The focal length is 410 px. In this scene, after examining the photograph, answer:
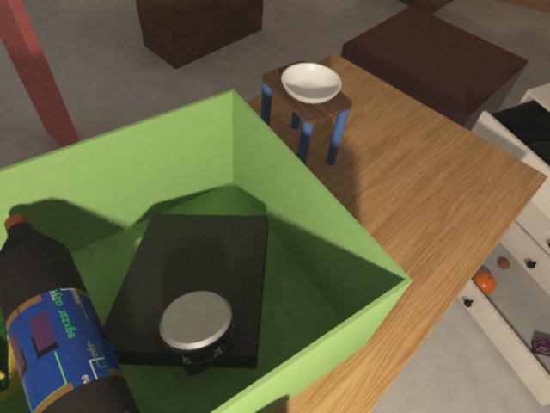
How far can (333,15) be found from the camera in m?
2.661

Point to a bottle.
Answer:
(56,329)

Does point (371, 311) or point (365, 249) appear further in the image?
point (365, 249)

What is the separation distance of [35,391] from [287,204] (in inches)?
15.89

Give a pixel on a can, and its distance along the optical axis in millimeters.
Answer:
(197, 327), 465 millimeters

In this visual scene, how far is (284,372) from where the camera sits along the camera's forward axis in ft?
1.337

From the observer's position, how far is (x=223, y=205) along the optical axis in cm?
78.5

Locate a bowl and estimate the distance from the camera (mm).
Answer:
(311, 83), 771 mm

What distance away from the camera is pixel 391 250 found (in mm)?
753

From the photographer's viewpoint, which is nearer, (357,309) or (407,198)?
(357,309)

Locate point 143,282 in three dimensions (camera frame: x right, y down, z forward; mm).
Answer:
(-184, 106, 570)

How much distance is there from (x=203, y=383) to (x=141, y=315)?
0.147 metres

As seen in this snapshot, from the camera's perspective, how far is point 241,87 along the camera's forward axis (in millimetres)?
2136

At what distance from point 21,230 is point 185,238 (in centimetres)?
21.9

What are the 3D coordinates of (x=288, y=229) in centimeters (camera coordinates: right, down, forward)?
(2.3, 3.8, 69.1)

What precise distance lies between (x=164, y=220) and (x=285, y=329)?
26.5 centimetres

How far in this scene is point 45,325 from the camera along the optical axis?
1.377ft

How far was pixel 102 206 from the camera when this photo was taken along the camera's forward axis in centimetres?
66.3

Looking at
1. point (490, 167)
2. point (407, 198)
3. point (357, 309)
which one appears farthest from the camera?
point (490, 167)

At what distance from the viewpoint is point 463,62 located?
1558 millimetres

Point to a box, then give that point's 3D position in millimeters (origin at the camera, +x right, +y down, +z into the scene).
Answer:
[185,268], at (-130, 90, 590)
